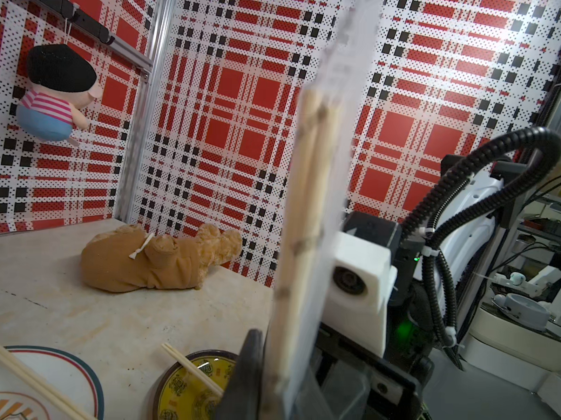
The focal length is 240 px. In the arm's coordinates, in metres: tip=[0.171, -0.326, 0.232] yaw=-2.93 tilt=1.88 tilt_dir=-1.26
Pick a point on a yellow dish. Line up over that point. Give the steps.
Yellow dish: pixel (185, 400)
Going straight down, the gripper lands: below the picture
Gap right in the picture ≈ -0.040 m
Gap up in the picture ≈ 0.170 m
Picture right, in the arm's axes = (cos(yaw), sin(yaw)) = (cos(-2.93), sin(-2.93)) = (-0.978, -0.210)
Picture up, in the arm's axes = (-sin(yaw), cos(yaw)) = (0.210, -0.978)
Move = gap right * picture right + gap up * picture up = -0.040 * (-0.978, -0.210) + 0.170 * (0.210, -0.978) = (0.075, -0.158) m
Target = tip + move = (0.171, -0.326) + (0.075, -0.158) = (0.246, -0.484) m
Length of the move = sqrt(0.075^2 + (-0.158)^2) = 0.175 m
Lined up already (within 0.02 m)? 0.175 >= 0.02, so no
